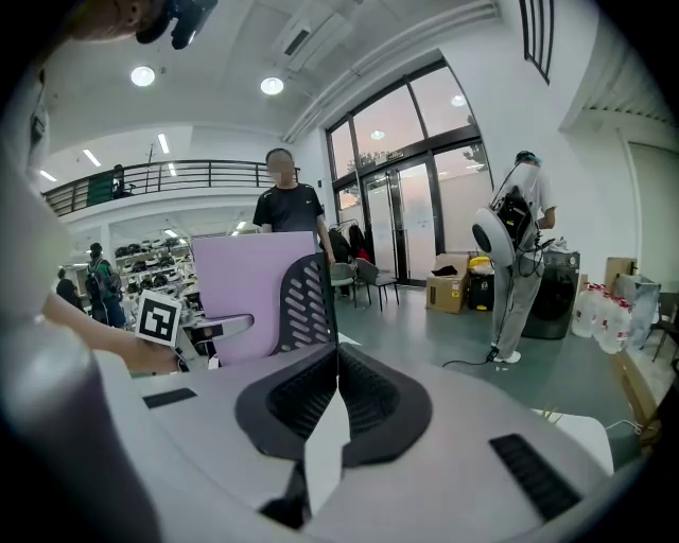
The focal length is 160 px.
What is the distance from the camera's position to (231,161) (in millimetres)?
3448

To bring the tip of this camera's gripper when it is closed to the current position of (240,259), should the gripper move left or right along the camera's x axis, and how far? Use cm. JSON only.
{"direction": "left", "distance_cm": 17.1}

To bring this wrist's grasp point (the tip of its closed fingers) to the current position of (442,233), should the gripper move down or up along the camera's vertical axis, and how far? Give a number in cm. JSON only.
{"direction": "up", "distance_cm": 58.0}

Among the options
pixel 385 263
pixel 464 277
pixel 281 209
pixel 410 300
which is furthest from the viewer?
pixel 385 263

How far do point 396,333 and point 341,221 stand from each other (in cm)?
329.9

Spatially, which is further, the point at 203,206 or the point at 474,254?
the point at 203,206

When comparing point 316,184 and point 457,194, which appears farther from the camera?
point 316,184

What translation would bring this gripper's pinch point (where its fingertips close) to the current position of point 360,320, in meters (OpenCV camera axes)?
(0.299, 0.760, 2.087)

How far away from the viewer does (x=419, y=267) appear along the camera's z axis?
9.893ft

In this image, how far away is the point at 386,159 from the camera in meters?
2.923

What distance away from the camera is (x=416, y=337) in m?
1.616

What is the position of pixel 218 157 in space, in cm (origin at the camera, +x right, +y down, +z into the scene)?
(-330.5, -288.9, 327.0)

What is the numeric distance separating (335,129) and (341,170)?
52.95 inches

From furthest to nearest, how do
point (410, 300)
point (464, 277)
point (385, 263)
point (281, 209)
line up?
point (385, 263)
point (410, 300)
point (464, 277)
point (281, 209)

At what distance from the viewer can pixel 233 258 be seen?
256 mm

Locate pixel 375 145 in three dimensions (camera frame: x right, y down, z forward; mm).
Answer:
(807, -2681, 3137)

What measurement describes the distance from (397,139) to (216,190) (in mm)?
4221

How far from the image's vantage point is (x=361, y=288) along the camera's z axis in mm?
3529

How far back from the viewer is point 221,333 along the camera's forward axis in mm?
218

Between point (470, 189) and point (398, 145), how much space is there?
1676 mm

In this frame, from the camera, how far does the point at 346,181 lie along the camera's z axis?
3.850 m

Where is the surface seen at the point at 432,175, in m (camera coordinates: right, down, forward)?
(1.664, -1.581, 2.440)

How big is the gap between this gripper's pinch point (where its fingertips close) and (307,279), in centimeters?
20.8

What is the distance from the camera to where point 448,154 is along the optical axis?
215.6cm

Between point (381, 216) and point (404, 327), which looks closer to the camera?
point (404, 327)

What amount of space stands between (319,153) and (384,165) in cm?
211.0

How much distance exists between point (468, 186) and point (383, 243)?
6.566 ft
